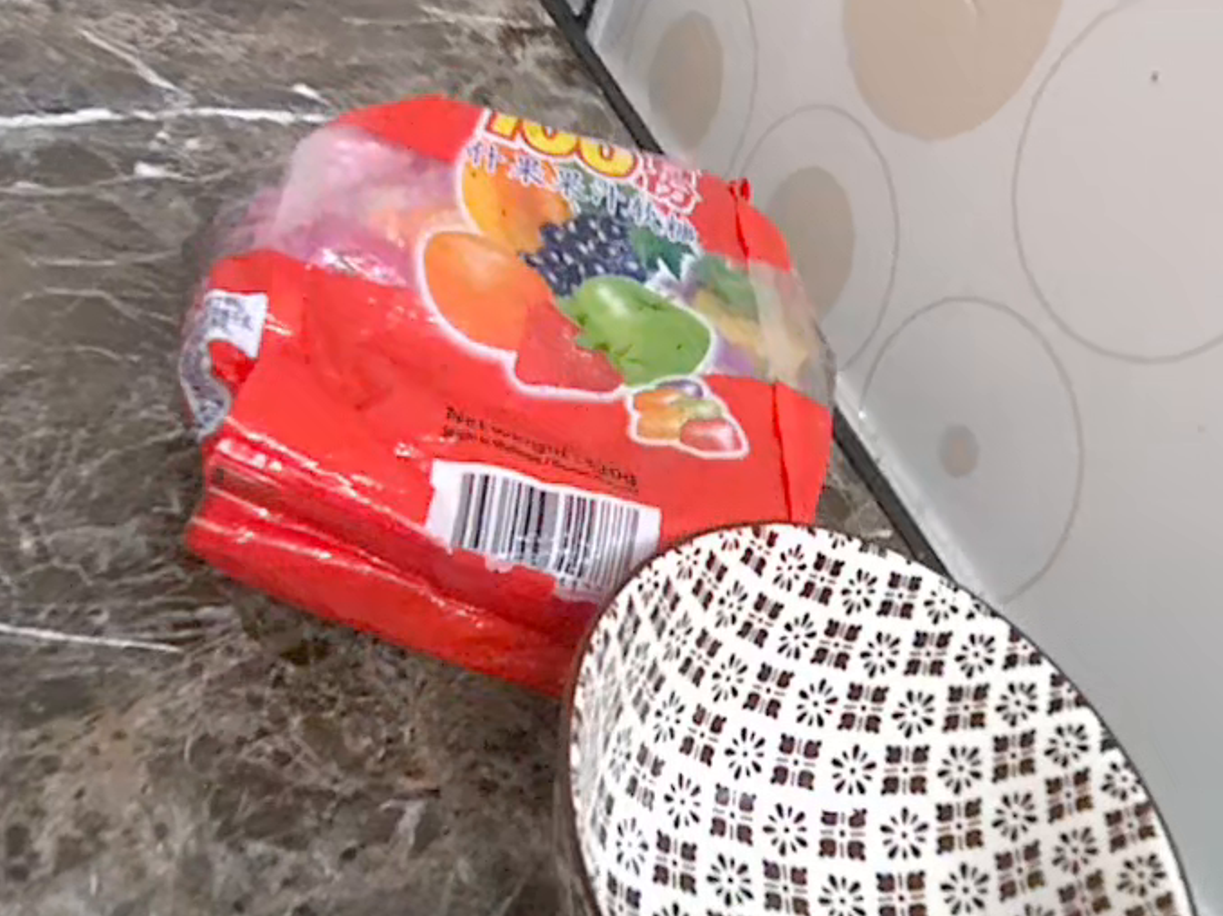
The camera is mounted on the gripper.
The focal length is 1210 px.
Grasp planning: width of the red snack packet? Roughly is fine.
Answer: 0.14 metres.
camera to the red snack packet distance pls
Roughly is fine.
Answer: 0.26 metres.
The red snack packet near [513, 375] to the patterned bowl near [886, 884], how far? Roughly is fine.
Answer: 0.13 metres.
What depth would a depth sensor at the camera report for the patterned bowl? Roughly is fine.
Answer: 0.25 metres.
